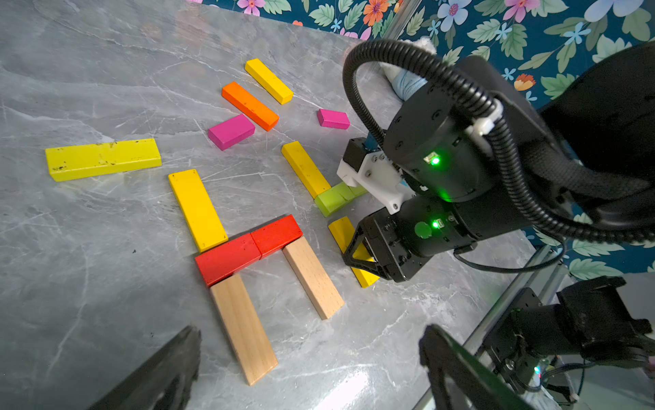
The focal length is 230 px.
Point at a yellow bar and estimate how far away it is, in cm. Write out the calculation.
Location: (78, 161)
Endpoints: (102, 143), (105, 174)
Apparent size = sqrt((105 - 102)^2 + (174 - 143)^2) = 31 px
Physical size ≈ 3.1 cm
Distance from the camera = focal length * physical size / apparent size = 230 * 3.1 / 31 = 23.0 cm
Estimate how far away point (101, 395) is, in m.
0.171
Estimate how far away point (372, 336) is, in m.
0.280
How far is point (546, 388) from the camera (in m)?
0.358
